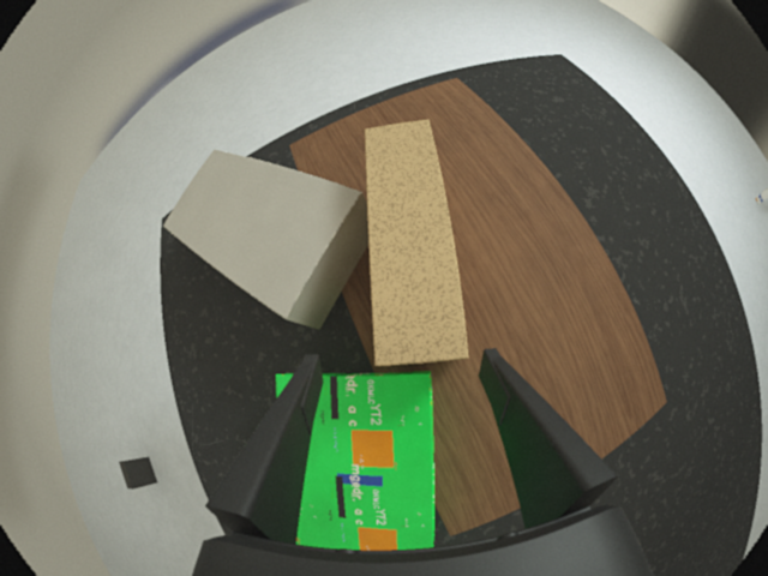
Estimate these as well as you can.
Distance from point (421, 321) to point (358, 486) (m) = 0.146
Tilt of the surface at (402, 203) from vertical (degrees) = 90
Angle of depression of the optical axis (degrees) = 72
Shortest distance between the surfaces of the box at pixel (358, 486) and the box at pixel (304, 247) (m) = 0.045
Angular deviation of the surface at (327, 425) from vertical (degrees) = 90
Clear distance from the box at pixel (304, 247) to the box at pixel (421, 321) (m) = 0.009
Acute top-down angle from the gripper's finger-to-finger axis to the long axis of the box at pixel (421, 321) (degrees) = 88
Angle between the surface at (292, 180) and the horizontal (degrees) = 0
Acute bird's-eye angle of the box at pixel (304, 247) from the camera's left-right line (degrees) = 29
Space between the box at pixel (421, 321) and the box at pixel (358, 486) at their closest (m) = 0.008
